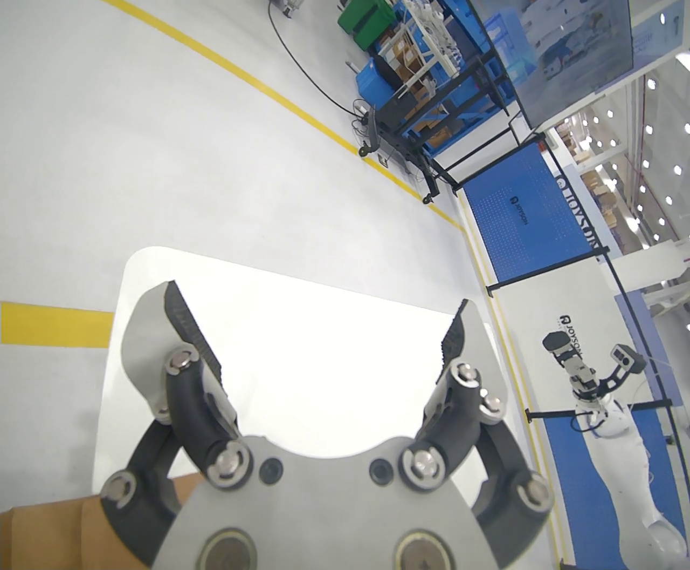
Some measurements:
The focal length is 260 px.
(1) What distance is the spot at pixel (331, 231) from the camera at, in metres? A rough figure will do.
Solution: around 1.46 metres
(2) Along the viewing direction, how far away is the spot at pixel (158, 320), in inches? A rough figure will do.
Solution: around 3 inches
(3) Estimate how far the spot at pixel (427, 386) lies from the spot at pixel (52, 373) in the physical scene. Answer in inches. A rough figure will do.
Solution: around 34 inches
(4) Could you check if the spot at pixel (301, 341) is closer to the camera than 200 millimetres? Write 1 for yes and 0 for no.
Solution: 0
